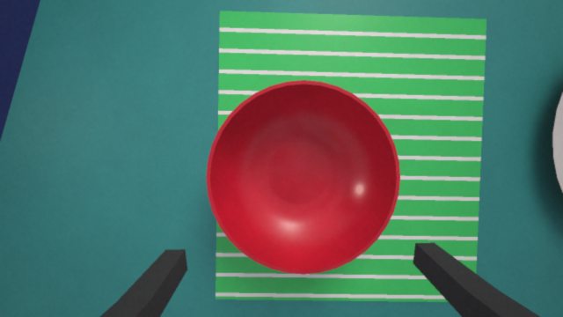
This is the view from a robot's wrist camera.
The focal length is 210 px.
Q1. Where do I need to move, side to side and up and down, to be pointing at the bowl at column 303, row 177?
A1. right 0.6 in, up 0.2 in

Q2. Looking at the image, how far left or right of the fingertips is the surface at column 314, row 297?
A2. right 1.0 in

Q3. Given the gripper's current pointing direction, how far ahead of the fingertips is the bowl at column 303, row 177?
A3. 4.4 in

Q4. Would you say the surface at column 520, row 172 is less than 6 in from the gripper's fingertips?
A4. no

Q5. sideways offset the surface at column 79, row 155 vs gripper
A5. left 8.3 in

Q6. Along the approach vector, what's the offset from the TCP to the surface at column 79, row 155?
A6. 4.8 in

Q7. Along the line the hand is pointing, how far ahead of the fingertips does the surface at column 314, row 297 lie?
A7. 3.7 in

